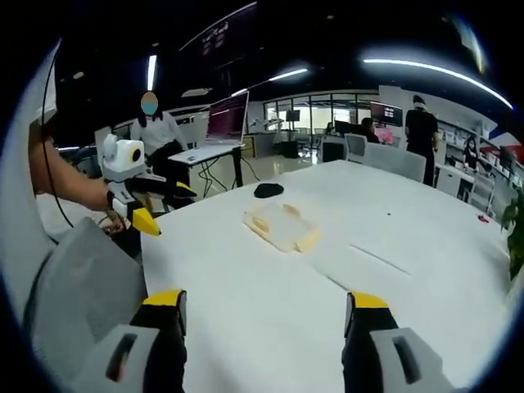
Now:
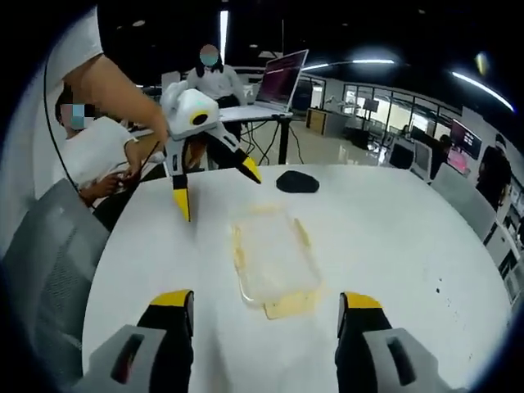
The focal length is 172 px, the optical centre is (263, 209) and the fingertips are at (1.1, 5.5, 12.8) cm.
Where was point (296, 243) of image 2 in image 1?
[290, 218]
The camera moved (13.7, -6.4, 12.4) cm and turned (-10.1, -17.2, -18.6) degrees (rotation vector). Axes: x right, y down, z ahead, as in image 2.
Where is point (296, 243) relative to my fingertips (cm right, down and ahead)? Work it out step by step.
Same point in image 1: (290, 218)
Lens distortion: small
Without the rotation = (290, 218) rotated by (10.1, 17.2, 18.6) degrees = (347, 205)
Disparity in x = 347 - 296 = 51 px
Pixels from centre = 347 - 263 = 84 px
Depth = (focal length · move right - pixels from centre · move ahead) / disparity = (172 · 13.7 - 84 · 12.4) / 51 = (2356.4 - 1041.6) / 51 = 1314.8 / 51 = 25.8 cm
Right of the camera ≈ 5.1 cm
Down from the camera ≈ 5.3 cm
Offset = (right, down, depth) - fingertips = (5.1, 5.3, 25.8) - (1.1, 5.5, 12.8) = (4.0, -0.2, 13.0) cm
Would closing now pinch that exact spot? no
